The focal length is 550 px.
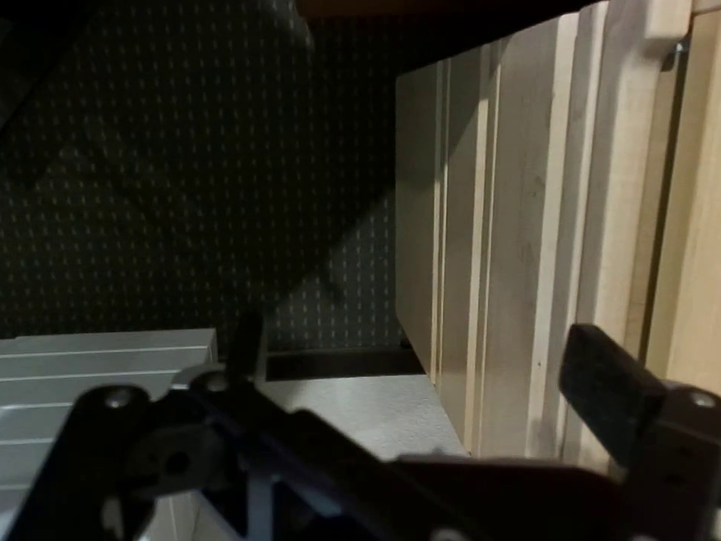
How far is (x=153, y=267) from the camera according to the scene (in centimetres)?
102.3

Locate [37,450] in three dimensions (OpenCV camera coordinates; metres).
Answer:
(-0.335, 0.187, 0.548)

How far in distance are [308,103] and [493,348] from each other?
623 millimetres

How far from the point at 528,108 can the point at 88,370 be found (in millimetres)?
646

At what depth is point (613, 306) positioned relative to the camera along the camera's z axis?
1.019 ft

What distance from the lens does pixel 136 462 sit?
0.315 feet

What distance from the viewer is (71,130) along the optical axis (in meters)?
0.93

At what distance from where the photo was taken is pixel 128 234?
1.00 metres

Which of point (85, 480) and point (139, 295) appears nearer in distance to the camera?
point (85, 480)

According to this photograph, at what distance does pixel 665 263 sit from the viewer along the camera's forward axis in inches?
11.38

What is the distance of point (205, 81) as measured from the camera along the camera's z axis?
0.93m

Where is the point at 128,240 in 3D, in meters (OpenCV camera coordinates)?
(-0.435, -0.057, 1.003)

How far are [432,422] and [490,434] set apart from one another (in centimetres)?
36.5

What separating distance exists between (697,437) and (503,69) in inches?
15.01

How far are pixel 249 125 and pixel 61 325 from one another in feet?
1.76

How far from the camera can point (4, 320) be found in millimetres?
1019

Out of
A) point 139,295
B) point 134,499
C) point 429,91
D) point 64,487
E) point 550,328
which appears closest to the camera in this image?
point 64,487

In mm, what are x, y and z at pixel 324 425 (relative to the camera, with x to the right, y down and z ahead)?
(-6, 27, 96)

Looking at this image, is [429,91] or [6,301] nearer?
[429,91]

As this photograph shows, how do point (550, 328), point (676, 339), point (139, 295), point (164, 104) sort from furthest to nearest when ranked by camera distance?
point (139, 295) > point (164, 104) > point (550, 328) > point (676, 339)

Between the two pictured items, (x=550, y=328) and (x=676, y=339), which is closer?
(x=676, y=339)

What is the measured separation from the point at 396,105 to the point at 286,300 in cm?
41.7

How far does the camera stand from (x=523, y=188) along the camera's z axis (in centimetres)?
40.9
